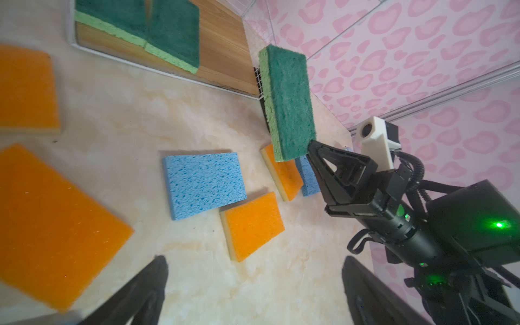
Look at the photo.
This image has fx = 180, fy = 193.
The z-distance from the camera to the blue sponge at (204, 182) is 10.0 in.
From the image, the width of the blue sponge at (204, 182) is estimated at 2.8 in.
The camera is separated from the green sponge at (282, 63) by 7.9 in.
The distance from the camera to the orange sponge at (62, 237) is 5.9 in.
